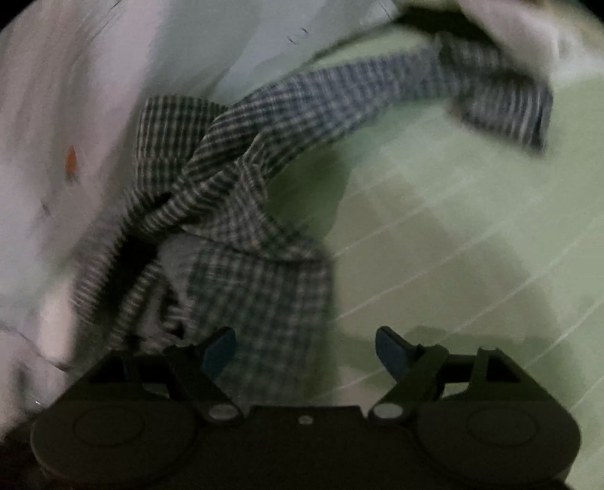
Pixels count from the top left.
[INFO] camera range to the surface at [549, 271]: 12.7 centimetres
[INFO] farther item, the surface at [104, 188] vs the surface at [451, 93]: the surface at [104, 188]
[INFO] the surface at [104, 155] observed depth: 33.8 centimetres
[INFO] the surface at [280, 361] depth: 16.6 centimetres
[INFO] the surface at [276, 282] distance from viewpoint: 18.6 centimetres
